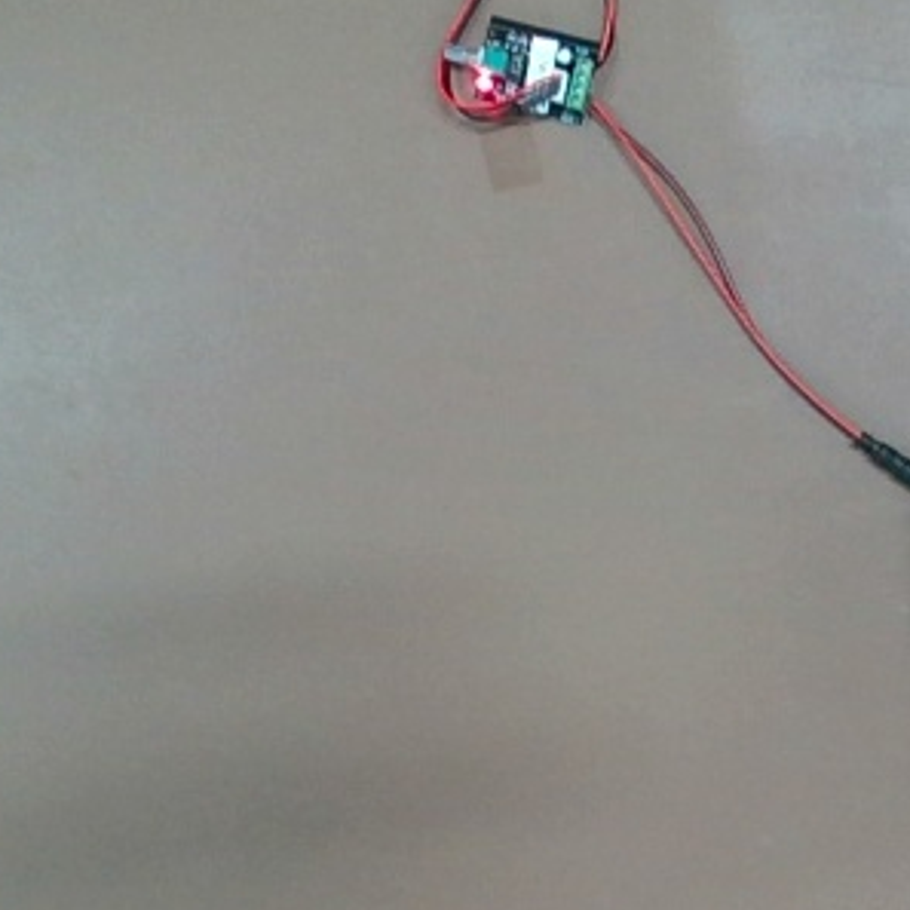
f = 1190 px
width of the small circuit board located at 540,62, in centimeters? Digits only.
3.3
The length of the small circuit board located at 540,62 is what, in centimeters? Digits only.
4.7
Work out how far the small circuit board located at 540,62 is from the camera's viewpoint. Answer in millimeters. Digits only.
507
